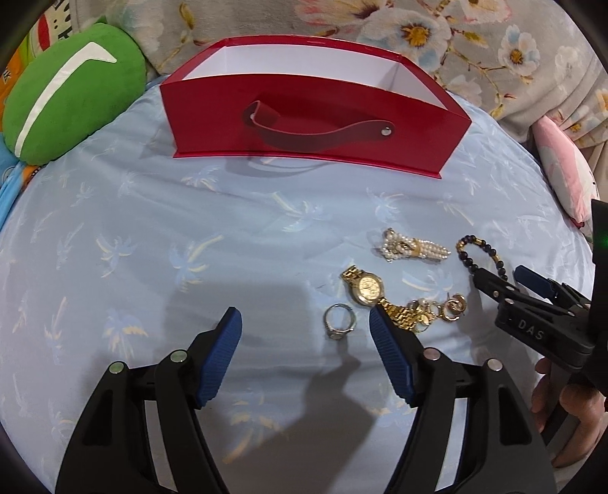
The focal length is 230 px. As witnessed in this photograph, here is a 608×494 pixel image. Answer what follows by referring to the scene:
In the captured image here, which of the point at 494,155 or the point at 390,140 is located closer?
the point at 390,140

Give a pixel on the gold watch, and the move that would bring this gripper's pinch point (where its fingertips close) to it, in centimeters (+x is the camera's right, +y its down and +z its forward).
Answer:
(366, 286), offset (4.3, -0.8, 2.1)

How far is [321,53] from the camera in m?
0.305

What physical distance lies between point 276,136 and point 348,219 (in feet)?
0.307

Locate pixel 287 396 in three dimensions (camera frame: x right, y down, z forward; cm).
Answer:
(-0.9, 8.5, 11.4)

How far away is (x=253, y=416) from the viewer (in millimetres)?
105

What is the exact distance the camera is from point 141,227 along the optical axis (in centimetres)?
16.6

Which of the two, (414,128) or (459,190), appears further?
(459,190)

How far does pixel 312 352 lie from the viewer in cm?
13.1

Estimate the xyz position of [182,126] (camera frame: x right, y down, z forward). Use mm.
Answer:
(-125, -124, 195)

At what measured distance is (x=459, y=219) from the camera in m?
0.215

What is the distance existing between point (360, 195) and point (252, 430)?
207mm

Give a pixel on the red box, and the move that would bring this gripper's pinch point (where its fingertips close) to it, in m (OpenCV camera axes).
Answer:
(304,113), offset (0.000, -0.159, 0.063)

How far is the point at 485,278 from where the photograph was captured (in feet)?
0.506

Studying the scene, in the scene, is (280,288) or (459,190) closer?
(280,288)

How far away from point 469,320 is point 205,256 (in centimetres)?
21.5

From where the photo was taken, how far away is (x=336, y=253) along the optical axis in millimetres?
173

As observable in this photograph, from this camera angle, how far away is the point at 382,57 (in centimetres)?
30.2

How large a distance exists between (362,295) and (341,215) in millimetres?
74

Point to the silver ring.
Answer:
(339, 325)

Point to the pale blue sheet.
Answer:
(113, 212)
